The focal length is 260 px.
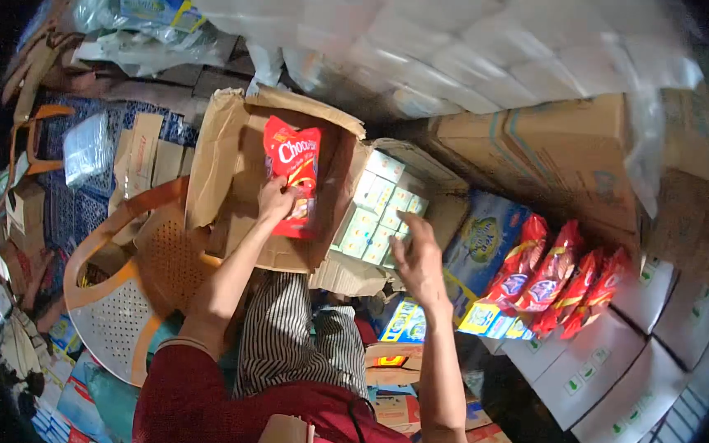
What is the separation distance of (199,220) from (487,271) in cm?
73.8

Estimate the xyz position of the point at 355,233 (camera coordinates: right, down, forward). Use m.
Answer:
(0.003, 0.035, 0.746)

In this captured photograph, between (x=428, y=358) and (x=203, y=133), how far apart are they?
22.55 inches

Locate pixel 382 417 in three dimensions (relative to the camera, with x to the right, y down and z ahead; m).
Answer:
(0.141, 1.045, 1.052)

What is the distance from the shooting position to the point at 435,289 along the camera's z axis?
1.048 feet

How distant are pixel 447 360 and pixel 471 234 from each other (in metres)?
0.48

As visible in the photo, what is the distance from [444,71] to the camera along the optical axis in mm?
326

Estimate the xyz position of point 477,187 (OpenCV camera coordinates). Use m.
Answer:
(0.362, -0.103, 0.682)

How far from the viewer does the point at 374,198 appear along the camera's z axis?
0.81m

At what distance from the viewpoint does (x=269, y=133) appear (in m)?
0.47

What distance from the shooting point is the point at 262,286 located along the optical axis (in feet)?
1.86

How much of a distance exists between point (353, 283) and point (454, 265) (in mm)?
317

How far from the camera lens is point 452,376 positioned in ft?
0.94

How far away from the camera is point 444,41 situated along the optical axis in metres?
0.26

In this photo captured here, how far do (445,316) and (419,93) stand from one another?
0.41 m

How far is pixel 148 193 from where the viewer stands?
2.139ft

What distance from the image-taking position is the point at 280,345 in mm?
458
